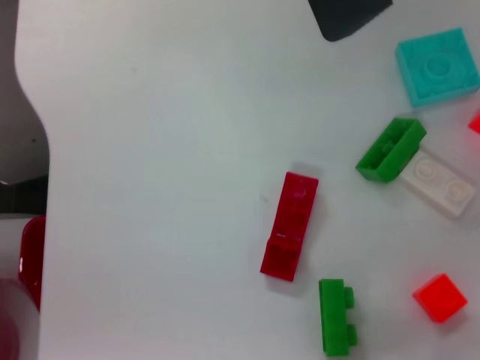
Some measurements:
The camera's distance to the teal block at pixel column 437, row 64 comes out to 9 in.
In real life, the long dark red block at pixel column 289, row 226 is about 2 in long.
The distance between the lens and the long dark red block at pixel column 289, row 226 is 8 in.
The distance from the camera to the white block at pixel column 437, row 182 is 8 in.
